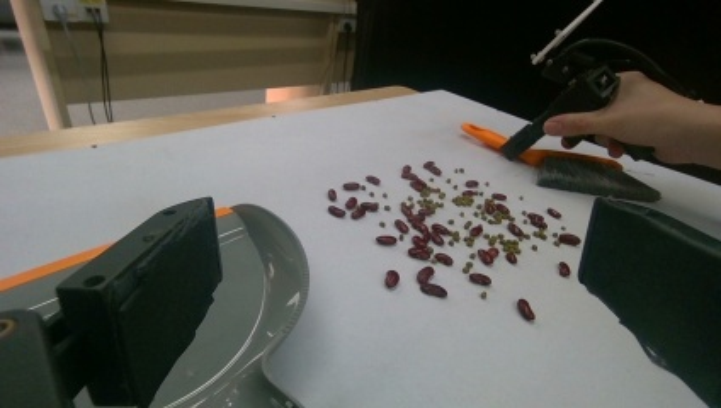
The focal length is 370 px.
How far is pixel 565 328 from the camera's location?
233 mm

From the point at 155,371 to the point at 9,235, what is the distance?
24.9 centimetres

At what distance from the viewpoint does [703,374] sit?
2.52 inches

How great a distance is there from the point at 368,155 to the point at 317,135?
0.241 feet

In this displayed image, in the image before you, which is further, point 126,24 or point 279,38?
point 279,38

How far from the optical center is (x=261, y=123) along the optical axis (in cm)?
45.1

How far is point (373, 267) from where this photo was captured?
10.10 inches

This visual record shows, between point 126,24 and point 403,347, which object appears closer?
point 403,347

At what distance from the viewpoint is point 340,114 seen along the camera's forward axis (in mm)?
525

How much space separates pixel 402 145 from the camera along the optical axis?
460 millimetres

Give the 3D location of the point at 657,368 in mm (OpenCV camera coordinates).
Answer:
(176, 97, 217)

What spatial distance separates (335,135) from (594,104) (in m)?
0.286

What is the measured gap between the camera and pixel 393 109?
1.923ft

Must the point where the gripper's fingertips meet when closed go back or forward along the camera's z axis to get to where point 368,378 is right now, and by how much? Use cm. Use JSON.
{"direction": "forward", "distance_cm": 7.3}

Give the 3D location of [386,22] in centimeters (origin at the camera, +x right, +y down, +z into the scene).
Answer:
(10.3, -71.4, 144.9)

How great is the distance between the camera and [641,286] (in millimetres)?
76

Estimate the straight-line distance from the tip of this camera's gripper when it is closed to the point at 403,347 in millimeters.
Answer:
121

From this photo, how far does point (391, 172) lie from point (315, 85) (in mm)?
1655

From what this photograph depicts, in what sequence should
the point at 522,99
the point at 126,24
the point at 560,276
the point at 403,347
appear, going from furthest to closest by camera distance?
the point at 126,24, the point at 522,99, the point at 560,276, the point at 403,347

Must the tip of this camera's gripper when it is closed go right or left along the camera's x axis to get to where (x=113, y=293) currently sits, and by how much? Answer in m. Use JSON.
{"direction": "left", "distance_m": 0.048}

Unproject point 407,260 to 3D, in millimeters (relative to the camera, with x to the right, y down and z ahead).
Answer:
(34, 41, 269)

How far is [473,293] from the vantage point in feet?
0.821

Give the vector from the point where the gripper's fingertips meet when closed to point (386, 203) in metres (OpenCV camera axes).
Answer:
(0.014, -0.003, 0.223)

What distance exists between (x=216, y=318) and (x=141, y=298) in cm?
15.1

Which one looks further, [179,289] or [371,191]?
[371,191]

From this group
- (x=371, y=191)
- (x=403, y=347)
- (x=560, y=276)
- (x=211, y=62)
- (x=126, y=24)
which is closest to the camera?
(x=403, y=347)

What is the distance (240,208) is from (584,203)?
1.146ft
